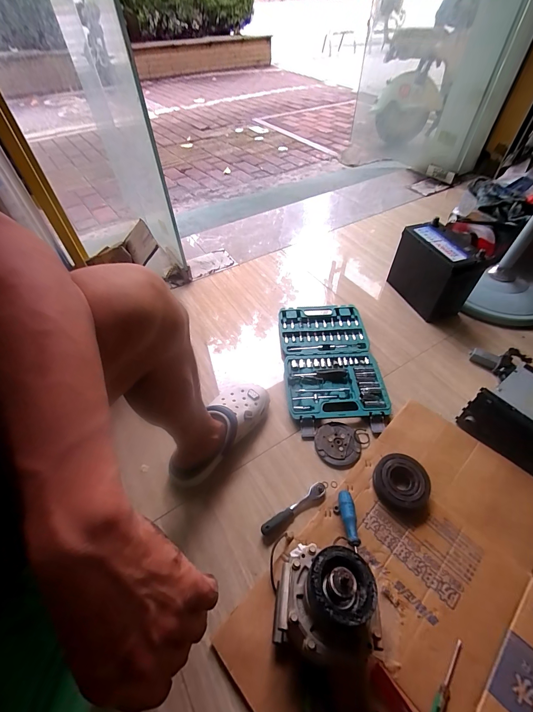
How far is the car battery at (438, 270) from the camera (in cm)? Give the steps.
Edges: (464, 234), (415, 311)
True span ≈ 27.7 cm
Apparent span = √((464 − 415)² + (311 − 234)²) = 91 px
Focal length ≈ 300 px
Depth = focal length × true span / apparent span = 300 × 27.7 / 91 = 91.3 cm
